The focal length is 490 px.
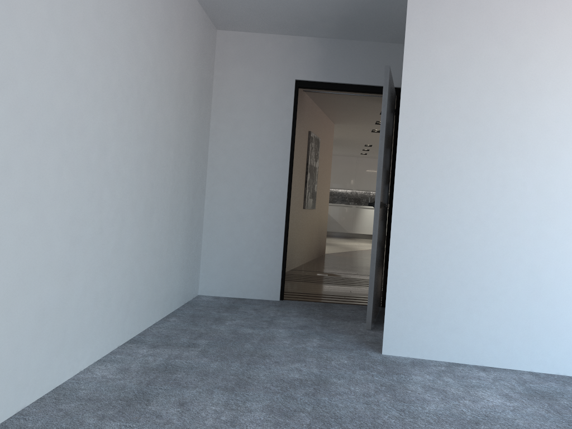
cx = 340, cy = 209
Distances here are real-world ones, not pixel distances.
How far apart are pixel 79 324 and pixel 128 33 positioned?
159 centimetres

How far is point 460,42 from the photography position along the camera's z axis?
310 cm

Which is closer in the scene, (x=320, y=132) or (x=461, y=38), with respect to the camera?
(x=461, y=38)

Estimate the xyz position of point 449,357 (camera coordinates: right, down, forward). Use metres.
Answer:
(0.69, 0.93, 3.10)

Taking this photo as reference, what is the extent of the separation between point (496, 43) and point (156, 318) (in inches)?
117

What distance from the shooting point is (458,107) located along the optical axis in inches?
122

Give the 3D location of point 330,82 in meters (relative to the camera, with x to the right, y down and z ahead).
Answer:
(-0.09, -1.20, 4.64)

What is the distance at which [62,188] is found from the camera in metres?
2.20

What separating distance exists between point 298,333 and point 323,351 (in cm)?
45

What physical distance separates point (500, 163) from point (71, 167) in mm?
2372

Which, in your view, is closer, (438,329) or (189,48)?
(438,329)

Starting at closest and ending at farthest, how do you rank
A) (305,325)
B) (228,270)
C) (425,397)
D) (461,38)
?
(425,397) < (461,38) < (305,325) < (228,270)

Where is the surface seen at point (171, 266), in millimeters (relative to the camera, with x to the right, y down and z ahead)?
(-1300, 441, 3794)

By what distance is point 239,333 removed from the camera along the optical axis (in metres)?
3.40

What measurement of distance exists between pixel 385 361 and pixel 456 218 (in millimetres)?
989

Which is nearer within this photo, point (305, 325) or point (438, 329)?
point (438, 329)

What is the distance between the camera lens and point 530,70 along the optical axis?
3.03m

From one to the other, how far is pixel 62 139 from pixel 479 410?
2.29 meters

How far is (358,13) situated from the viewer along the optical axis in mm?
3972

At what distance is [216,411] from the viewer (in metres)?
2.14

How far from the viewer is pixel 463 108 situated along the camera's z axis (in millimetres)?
3092

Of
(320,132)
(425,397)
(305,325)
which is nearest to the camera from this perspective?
(425,397)

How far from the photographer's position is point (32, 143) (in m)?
1.96
